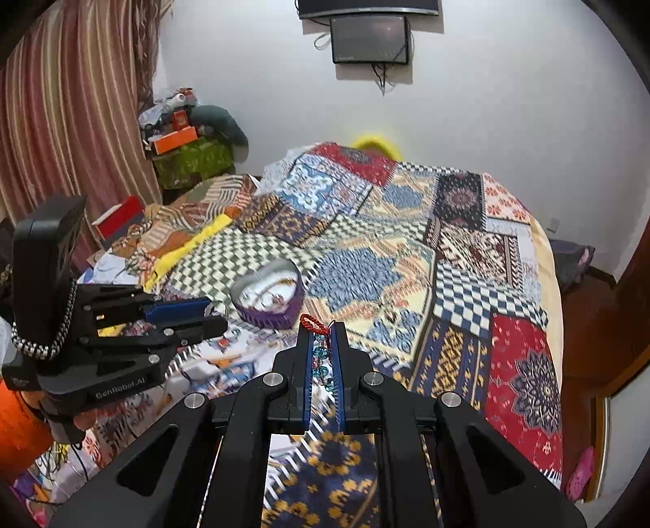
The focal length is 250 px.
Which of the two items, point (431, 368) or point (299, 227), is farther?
point (299, 227)

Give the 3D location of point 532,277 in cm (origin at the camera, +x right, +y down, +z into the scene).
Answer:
(43.3, 1.8, 36.3)

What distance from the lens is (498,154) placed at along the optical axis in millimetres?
968

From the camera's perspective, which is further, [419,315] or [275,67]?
[275,67]

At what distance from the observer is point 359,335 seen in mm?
252

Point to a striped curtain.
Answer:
(61, 122)

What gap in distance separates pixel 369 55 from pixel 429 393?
1.349 metres

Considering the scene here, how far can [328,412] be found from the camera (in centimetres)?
18.9

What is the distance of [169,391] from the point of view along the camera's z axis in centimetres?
21.5

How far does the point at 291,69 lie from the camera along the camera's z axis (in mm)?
1117

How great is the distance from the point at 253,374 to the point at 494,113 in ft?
4.732

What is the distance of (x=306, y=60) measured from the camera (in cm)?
105.2

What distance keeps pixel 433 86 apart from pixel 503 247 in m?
0.996

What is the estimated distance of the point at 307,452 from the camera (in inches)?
6.25

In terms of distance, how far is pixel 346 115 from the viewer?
1.215m

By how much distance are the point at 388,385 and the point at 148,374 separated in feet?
0.397

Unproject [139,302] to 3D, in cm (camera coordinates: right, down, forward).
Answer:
(-13.7, 2.6, 15.7)
